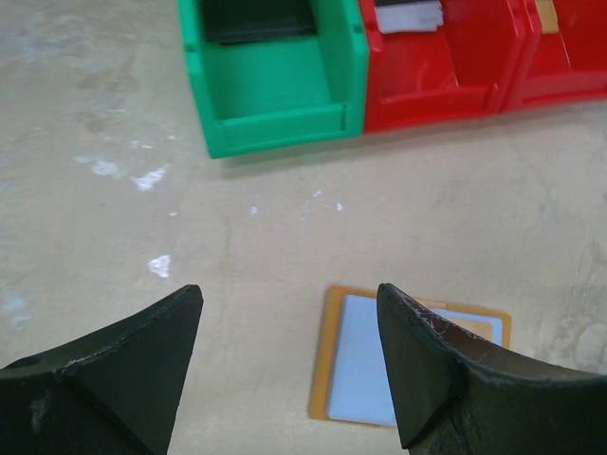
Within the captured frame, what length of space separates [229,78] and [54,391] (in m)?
0.30

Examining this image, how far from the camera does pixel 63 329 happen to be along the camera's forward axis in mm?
273

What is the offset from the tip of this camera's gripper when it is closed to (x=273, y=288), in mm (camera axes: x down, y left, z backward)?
(21, 20, -148)

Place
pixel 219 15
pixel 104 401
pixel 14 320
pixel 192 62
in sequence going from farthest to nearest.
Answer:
pixel 219 15 > pixel 14 320 > pixel 192 62 > pixel 104 401

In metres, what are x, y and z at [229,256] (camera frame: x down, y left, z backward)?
(0.020, 0.063, -0.295)

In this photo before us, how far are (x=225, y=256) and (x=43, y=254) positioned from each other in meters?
0.14

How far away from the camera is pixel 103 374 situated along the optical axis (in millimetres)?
75

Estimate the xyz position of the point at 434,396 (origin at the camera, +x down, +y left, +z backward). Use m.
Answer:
(0.038, -0.029, -0.084)

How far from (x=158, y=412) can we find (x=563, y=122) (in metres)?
0.41

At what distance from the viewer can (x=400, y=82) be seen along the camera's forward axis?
1.081ft

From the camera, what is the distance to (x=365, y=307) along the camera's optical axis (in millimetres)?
299

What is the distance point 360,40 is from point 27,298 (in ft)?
1.00

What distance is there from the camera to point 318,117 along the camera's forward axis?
274 millimetres

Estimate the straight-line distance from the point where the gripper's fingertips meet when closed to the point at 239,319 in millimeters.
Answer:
155

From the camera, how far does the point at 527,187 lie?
1.099 feet

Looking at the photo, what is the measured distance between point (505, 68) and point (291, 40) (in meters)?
0.18

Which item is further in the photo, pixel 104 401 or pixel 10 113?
pixel 10 113

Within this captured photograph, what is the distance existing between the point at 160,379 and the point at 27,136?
0.927 ft

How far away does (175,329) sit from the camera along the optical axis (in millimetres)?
116

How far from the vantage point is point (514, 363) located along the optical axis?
70 mm

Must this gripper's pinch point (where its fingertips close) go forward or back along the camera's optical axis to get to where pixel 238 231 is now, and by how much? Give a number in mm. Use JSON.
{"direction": "forward", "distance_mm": 150}

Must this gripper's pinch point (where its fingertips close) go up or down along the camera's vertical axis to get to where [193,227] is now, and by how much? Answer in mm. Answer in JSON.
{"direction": "up", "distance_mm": 27}

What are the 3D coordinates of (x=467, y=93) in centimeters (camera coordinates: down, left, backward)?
(-10.8, -12.5, -28.8)

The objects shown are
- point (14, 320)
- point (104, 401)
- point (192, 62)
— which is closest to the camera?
point (104, 401)

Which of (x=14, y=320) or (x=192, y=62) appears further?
(x=14, y=320)

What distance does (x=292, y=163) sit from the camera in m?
0.31
